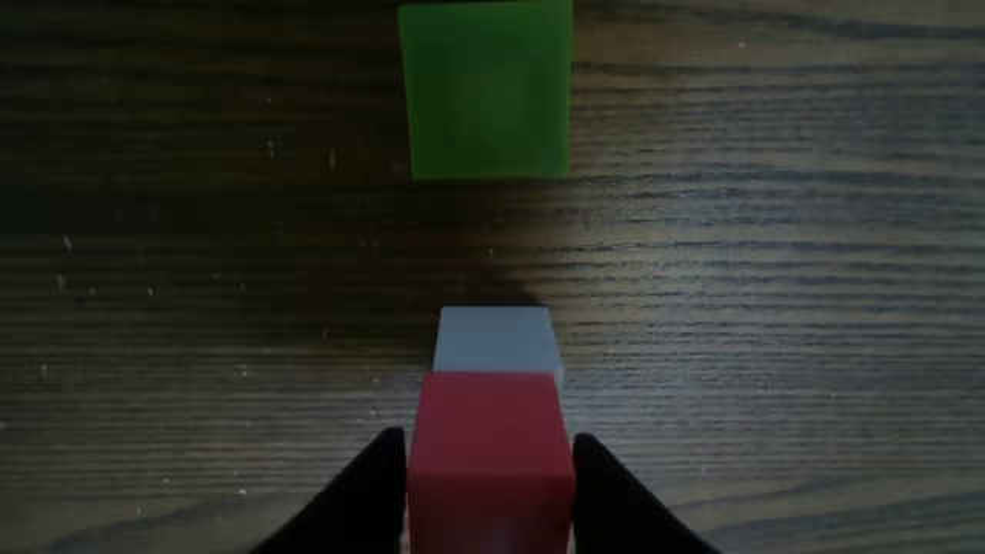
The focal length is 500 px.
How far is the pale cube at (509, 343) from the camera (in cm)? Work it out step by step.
Physical size ~ 2.6 cm
Opposite edges: (437, 333), (559, 351)
Apparent size = sqrt((559 - 437)**2 + (351 - 333)**2) = 123 px
Depth = focal length * physical size / apparent size = 500 * 2.6 / 123 = 10.6 cm
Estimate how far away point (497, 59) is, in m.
0.07
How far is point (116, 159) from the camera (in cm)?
10.6
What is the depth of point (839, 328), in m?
0.12
